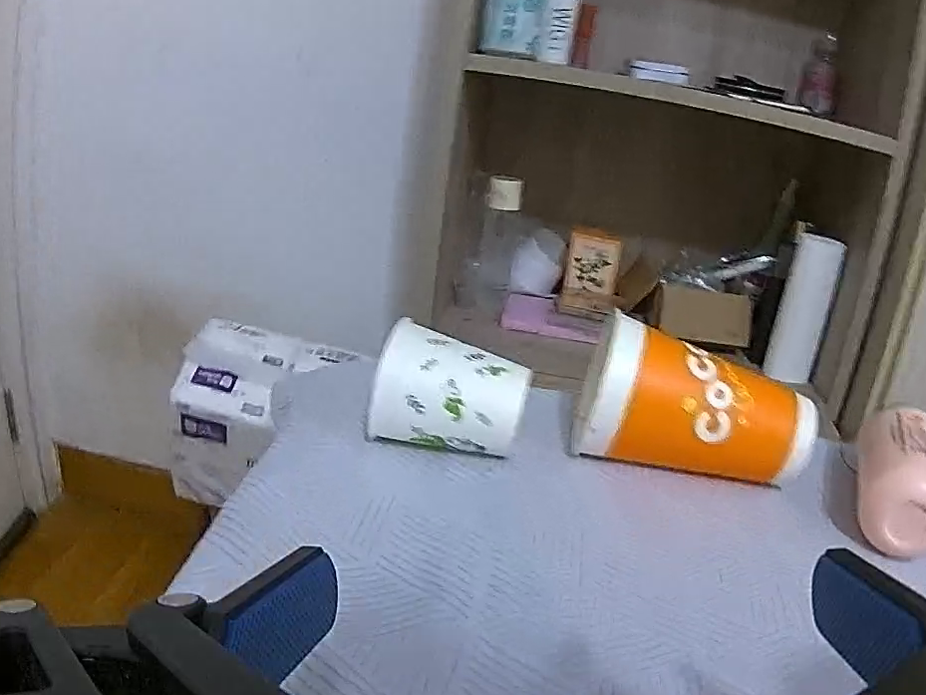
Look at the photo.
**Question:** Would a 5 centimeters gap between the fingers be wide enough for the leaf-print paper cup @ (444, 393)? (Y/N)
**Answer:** N

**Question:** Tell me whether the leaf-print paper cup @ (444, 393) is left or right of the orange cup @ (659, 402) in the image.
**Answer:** left

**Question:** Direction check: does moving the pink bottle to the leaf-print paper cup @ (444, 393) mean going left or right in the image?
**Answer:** left

